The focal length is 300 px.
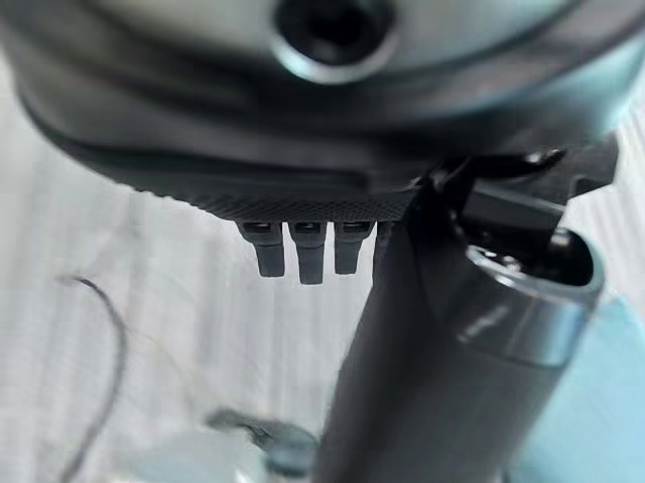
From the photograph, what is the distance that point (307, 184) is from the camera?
2.64 inches

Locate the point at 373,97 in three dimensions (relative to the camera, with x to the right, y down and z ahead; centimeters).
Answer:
(0.6, -2.5, 4.9)

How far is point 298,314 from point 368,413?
0.533 metres

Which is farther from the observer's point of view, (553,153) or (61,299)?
(61,299)

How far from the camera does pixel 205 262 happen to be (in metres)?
0.580

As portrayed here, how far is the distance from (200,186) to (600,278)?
8.5cm

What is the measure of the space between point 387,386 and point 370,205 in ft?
0.150

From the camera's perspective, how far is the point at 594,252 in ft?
0.212

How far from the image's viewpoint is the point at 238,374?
1.819 feet

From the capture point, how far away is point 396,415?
7.1 centimetres

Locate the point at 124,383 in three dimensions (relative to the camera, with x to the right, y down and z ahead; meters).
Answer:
(-0.354, 0.219, 0.510)

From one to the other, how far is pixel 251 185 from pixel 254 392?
22.39 inches

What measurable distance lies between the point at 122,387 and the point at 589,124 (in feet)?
2.144

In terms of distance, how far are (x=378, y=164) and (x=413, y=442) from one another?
63 millimetres

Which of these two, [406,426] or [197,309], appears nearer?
[406,426]

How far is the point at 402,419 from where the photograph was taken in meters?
0.070

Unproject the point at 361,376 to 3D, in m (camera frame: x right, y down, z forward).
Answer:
(0.006, 0.032, 0.079)

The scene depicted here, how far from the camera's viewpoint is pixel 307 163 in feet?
0.198

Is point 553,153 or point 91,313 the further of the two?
point 91,313

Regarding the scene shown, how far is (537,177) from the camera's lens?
60 millimetres

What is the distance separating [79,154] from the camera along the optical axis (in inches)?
2.34
